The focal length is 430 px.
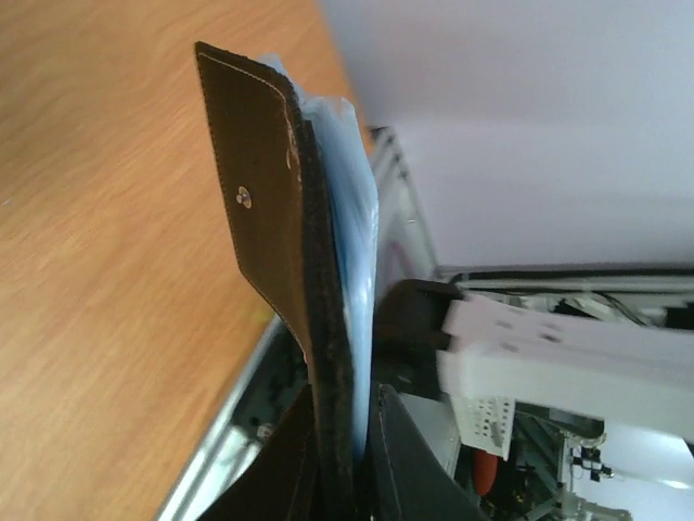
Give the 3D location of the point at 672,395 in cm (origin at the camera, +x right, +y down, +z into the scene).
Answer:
(18.7, 7.8, 23.9)

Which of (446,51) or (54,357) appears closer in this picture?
(54,357)

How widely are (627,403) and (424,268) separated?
0.438 m

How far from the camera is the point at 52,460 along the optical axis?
0.738 feet

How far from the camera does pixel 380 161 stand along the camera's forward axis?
1.816 ft

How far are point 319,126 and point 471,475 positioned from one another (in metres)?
2.496

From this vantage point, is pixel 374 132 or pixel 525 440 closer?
pixel 374 132

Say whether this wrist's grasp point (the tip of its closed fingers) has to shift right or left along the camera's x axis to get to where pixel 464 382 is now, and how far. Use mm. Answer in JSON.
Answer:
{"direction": "right", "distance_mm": 85}

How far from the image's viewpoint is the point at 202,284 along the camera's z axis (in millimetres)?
310

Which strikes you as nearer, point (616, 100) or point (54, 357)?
point (54, 357)

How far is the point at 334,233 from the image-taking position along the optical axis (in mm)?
84

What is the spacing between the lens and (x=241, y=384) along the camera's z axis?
341 mm

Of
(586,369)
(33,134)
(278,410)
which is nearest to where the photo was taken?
(33,134)

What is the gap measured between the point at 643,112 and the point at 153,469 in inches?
21.88

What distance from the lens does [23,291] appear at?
214 mm

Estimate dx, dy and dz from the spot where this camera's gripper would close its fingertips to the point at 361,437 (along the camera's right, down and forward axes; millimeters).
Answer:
(3, -2, -21)

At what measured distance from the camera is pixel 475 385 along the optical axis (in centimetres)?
29.9

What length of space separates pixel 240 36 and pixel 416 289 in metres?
0.251

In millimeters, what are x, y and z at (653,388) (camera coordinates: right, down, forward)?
(179, 75, 243)

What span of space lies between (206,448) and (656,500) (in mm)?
3789

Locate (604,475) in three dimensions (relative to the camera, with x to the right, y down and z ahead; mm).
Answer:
(1889, 1580, 3041)

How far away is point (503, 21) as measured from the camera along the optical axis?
16.91 inches

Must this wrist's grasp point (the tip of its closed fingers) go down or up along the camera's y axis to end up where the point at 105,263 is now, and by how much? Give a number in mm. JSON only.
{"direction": "up", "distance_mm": 30}

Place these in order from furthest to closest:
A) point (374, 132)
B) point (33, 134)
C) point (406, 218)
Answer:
point (406, 218), point (374, 132), point (33, 134)

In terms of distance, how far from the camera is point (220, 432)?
32.2 centimetres

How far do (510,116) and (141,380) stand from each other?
0.470 metres

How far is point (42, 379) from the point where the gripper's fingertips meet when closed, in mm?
205
